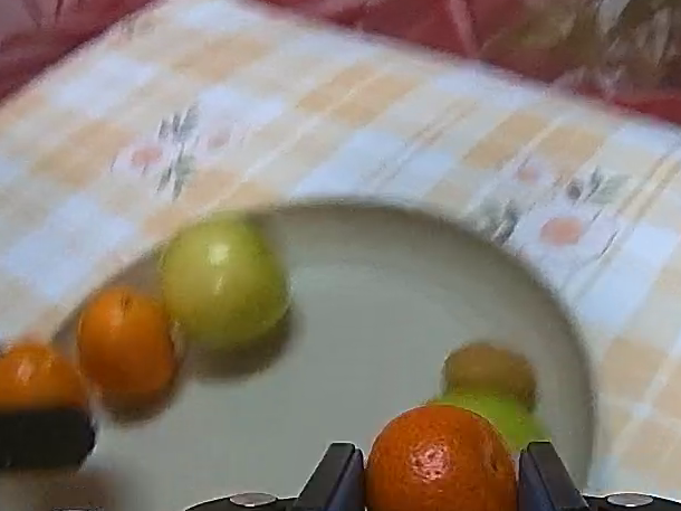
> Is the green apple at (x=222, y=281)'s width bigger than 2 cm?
yes
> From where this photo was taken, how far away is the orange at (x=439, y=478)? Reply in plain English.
Looks like 14.1 cm.
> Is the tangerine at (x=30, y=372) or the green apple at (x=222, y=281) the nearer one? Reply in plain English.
The tangerine, by the look of it.
